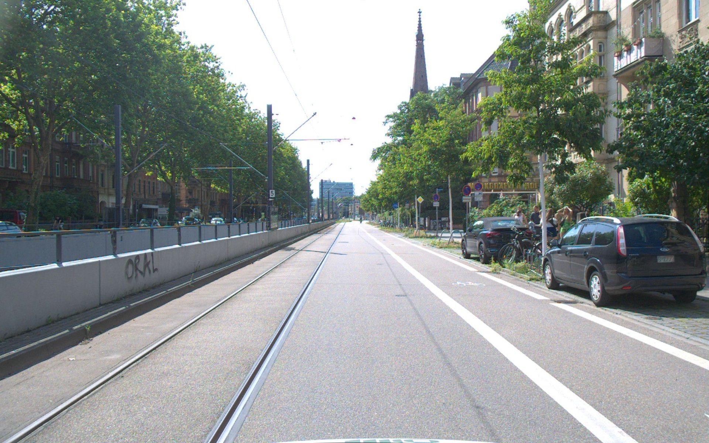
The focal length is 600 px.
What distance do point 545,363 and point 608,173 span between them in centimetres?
2153

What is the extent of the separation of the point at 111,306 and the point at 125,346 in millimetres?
2524

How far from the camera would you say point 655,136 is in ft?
50.5

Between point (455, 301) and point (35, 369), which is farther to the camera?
point (455, 301)

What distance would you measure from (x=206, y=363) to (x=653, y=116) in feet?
45.7

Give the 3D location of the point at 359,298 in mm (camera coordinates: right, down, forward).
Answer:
(-25, 1491, 11650)

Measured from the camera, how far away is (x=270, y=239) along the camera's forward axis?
29.6 metres

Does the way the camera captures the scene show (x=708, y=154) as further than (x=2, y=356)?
Yes

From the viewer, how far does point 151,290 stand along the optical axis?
11.5 m

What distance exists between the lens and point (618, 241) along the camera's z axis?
401 inches

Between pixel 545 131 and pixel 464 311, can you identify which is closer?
pixel 464 311

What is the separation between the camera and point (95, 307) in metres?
9.15

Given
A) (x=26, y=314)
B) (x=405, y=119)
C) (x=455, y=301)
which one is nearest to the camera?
(x=26, y=314)

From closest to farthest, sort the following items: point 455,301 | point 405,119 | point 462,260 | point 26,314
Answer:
1. point 26,314
2. point 455,301
3. point 462,260
4. point 405,119

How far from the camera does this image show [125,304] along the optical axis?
978cm

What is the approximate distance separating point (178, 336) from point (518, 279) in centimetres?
999

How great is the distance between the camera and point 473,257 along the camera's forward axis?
23.3m

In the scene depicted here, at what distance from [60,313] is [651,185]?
15.2m

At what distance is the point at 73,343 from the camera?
721cm

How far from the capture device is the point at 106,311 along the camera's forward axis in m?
8.98

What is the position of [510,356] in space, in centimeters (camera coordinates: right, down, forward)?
(169, 149, 672)

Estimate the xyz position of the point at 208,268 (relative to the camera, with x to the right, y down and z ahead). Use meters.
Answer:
(-4.23, 1.34, 16.66)

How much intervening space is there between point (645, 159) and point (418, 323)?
9730 mm
